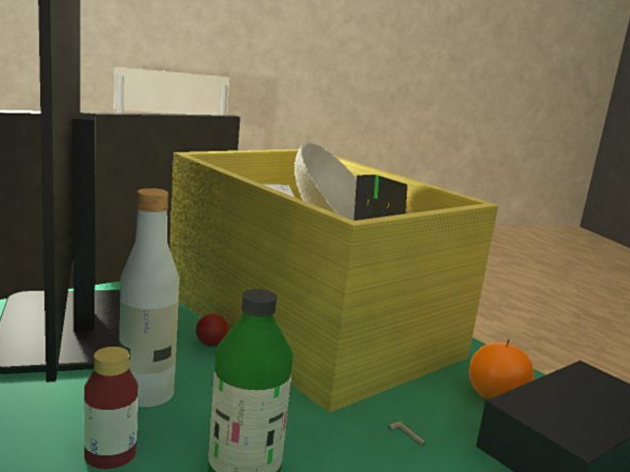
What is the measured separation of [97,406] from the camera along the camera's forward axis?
559mm

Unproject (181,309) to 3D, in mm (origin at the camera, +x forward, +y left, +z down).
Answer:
(923, 196, 108)

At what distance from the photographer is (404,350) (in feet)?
2.51

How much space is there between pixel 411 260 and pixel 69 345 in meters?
0.43

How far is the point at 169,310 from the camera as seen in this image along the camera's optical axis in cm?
65.9

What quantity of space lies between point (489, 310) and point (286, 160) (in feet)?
6.20

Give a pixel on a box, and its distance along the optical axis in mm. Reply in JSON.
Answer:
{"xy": [379, 197], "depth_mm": 814}

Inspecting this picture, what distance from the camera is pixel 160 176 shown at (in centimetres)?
130.7

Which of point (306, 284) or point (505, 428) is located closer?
point (505, 428)

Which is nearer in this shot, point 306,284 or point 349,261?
point 349,261

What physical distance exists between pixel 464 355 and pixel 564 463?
0.28m

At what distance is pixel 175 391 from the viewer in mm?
713

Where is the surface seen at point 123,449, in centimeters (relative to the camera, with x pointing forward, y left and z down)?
(58.0, 17.6, 19.6)

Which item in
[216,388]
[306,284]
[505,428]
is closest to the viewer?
[216,388]

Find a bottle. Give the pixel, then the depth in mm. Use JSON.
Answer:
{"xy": [250, 398], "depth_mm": 535}

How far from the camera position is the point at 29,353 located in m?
0.74

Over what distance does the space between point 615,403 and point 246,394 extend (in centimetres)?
41.3

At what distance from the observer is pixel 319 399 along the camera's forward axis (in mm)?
716

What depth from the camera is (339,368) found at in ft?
2.27

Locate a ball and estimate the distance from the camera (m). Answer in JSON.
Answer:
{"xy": [211, 329], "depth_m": 0.802}
